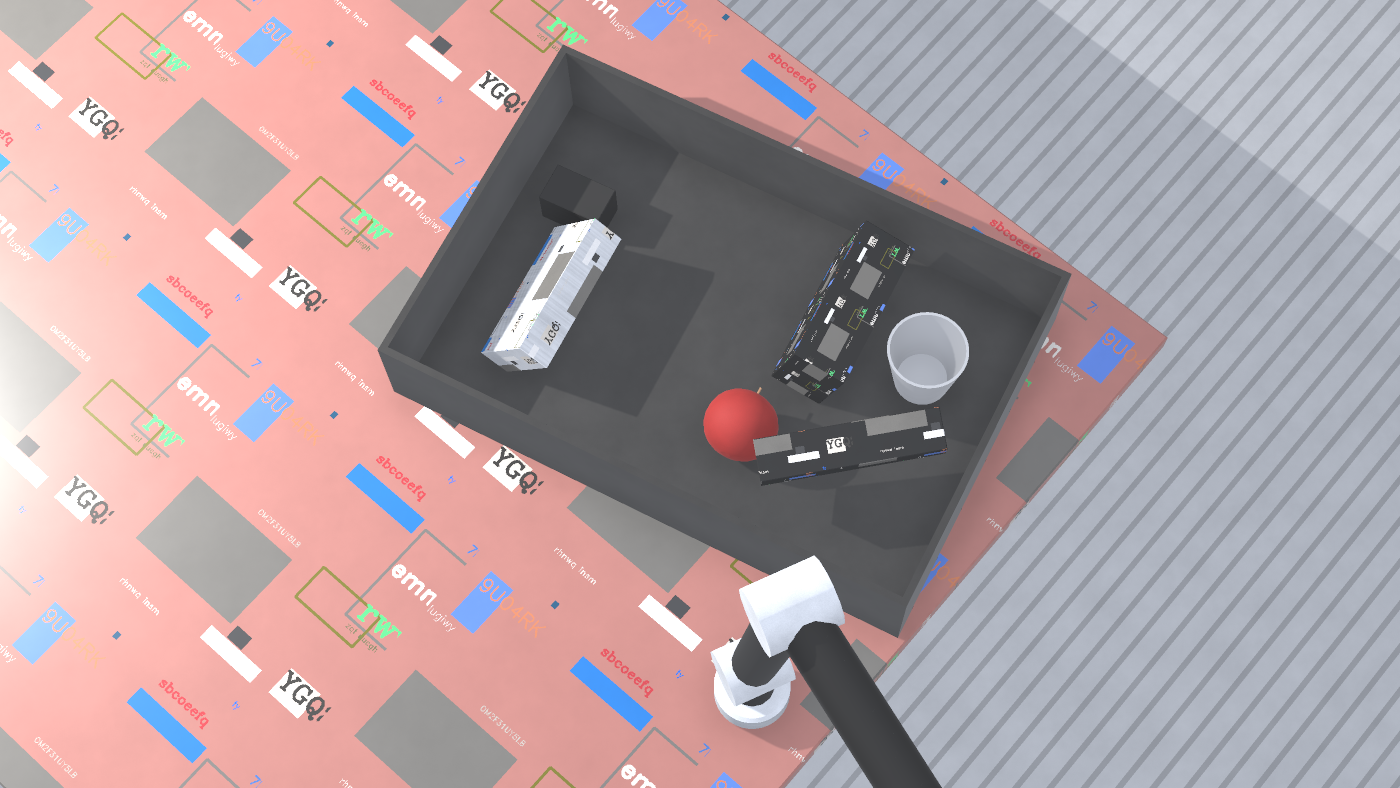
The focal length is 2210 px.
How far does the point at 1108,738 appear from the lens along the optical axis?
2872 millimetres

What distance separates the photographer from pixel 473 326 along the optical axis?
2.401 m

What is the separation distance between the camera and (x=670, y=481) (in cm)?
233.5

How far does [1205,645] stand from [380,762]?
120.2 centimetres

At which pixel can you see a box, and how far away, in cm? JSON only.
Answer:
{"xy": [551, 296], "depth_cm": 230.8}

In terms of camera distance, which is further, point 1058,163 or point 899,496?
point 1058,163

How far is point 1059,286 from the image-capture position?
7.486ft

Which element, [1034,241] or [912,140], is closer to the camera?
[1034,241]

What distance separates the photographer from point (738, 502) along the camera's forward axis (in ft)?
7.632

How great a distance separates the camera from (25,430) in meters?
2.368

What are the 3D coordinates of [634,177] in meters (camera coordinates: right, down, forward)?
(-0.073, -0.242, 2.462)

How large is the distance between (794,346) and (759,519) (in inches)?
7.31

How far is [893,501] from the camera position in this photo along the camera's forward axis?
2.324 m

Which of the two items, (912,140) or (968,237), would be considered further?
(912,140)

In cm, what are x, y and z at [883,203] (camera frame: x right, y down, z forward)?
(19.4, -20.2, 233.6)

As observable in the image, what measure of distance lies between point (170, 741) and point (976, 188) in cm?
145.5

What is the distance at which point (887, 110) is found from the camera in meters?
3.201

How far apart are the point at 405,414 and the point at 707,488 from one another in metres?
0.335
